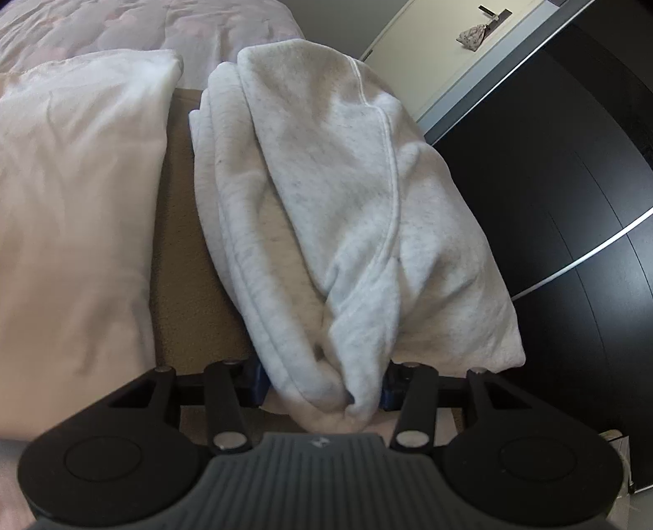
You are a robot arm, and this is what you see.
Can you tell how far the grey sweatshirt @ [328, 213] is from the camera (metres)? Digits only.
0.130

What's the depth of the spot at [353, 11] in this frame (metres)? Digits only.
1.406

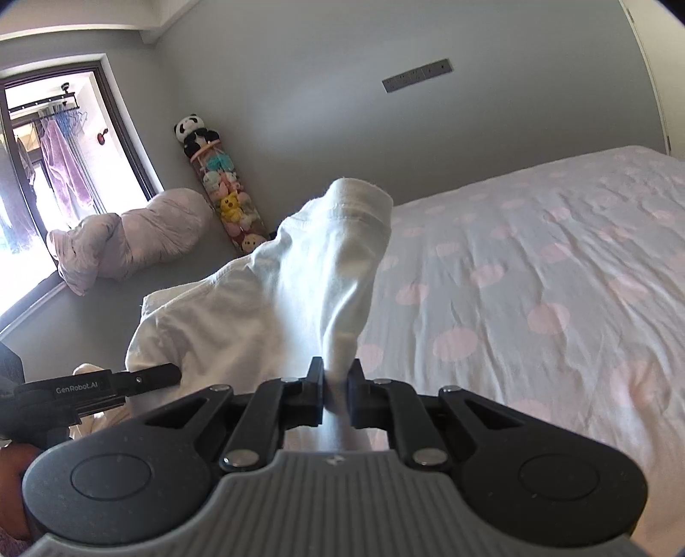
Can you tell how far the bundled duvet @ [129, 244] is from the camera (metres)? Digits only.
1.354

What's the depth of the stuffed-toy column @ [218, 193] in this frame (metres)? Digits only.
1.987

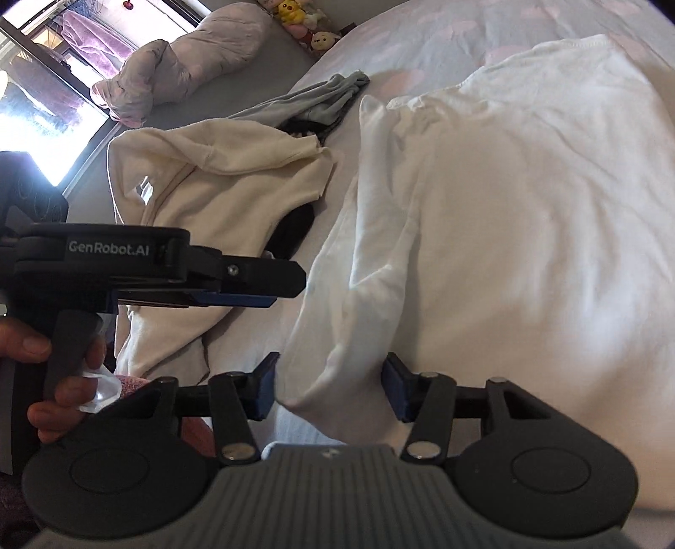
Can you tell how far the pillow @ [190, 72] is from the camera (metres)? Digits only.
1.102

What's the depth of the spot at [600, 344] in this frame (metres)? Digits only.
0.093

